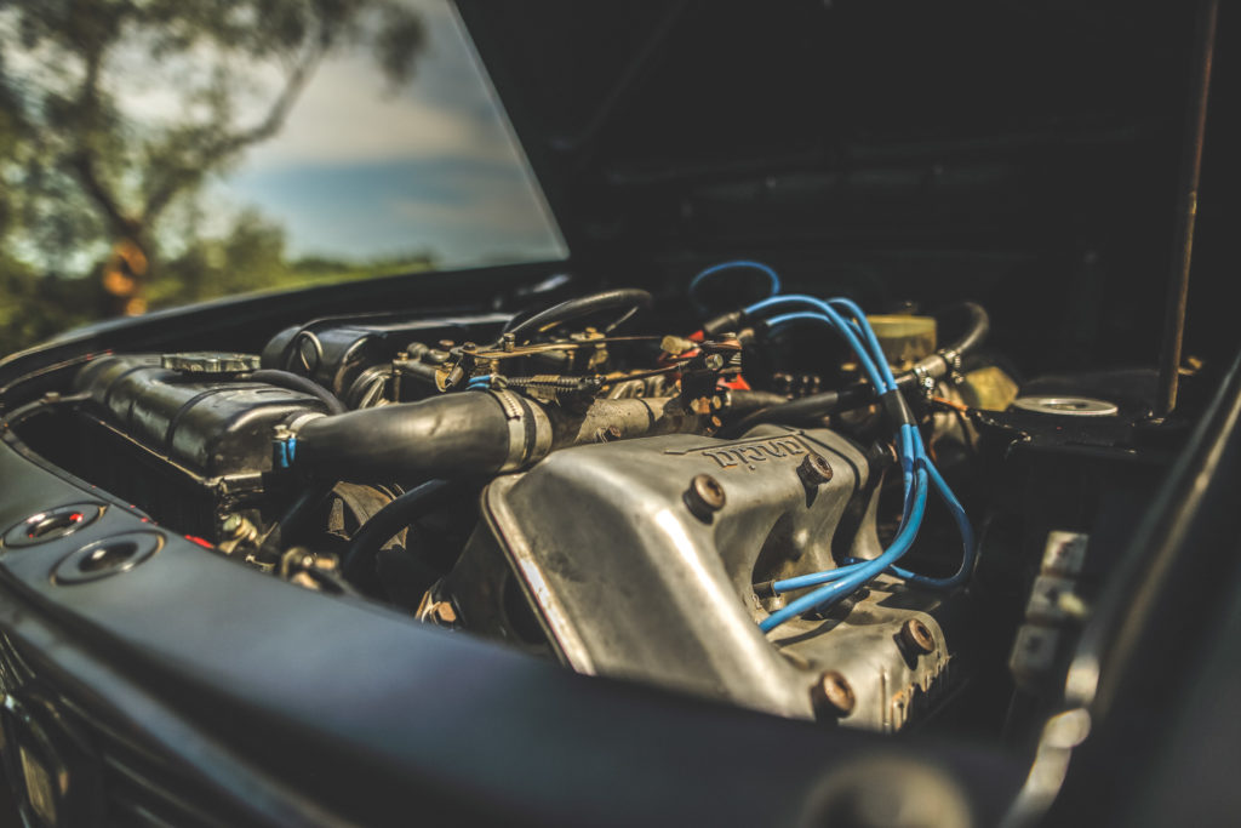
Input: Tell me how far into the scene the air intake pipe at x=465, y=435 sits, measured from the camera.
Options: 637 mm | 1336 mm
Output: 637 mm
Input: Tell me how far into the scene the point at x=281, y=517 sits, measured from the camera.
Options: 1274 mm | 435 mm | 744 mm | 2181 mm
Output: 744 mm
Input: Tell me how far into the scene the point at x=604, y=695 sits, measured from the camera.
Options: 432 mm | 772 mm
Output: 432 mm
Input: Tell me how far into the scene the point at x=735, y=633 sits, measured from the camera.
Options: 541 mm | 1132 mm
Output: 541 mm
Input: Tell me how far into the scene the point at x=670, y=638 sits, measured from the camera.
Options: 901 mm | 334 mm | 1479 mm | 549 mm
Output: 549 mm
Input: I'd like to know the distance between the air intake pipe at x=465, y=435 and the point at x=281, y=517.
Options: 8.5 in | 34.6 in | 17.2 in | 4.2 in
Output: 8.5 in
